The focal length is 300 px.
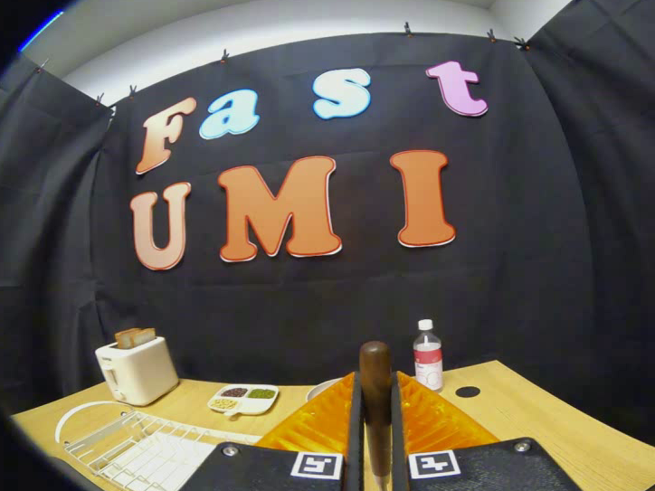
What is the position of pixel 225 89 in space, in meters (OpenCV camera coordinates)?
(-0.398, -0.650, 0.900)

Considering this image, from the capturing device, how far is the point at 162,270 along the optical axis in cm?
82.2

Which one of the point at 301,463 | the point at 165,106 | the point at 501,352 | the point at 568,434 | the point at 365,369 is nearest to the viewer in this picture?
the point at 301,463

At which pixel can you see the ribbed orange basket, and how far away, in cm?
[316,426], 9.1 cm

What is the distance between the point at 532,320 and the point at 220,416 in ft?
2.712

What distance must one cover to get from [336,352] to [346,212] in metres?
0.412

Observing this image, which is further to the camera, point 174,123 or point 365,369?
point 174,123

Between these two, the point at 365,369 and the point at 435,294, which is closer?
the point at 365,369

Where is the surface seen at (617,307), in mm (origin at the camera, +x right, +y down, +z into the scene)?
(836, 211, 534)

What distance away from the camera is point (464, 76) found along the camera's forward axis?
0.783 metres

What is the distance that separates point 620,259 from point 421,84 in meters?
0.887

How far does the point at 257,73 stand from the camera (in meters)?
0.892

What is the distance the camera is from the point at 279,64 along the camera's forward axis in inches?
34.92

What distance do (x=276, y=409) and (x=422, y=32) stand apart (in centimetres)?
148.8

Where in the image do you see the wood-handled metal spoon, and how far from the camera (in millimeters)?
(376, 408), 117 millimeters

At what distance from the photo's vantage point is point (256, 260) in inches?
30.56

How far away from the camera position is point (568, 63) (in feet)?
2.056

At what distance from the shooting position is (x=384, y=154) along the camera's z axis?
767mm

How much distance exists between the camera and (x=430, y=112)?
77.4 cm

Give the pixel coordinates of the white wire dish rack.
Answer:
(135, 452)
